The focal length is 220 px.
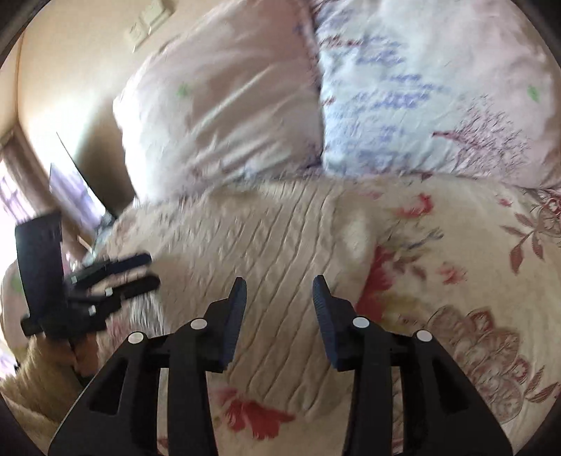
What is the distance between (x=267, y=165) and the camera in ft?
1.07

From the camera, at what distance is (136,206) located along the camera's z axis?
0.56m

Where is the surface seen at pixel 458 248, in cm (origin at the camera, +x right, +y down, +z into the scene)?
(16.9, 1.9, 15.2)

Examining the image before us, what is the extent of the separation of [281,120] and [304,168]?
0.267 ft

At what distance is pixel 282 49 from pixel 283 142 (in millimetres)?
145

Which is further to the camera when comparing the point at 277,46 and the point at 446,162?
the point at 277,46

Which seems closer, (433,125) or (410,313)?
(410,313)

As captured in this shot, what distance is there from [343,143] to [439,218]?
14.9cm

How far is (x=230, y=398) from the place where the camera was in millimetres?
133

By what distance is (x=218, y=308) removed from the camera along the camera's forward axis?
0.288 ft

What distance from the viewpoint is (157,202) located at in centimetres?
49.6

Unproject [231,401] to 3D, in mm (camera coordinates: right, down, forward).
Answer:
(-40, 142, 132)

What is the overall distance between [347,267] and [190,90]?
1.083 feet

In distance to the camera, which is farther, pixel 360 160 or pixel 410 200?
pixel 360 160

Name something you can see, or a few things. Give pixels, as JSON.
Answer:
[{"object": "floral bedspread", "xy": [473, 280]}]

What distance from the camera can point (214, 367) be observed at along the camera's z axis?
0.06 m

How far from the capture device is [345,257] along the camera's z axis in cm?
14.4

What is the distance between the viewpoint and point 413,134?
7.56 inches
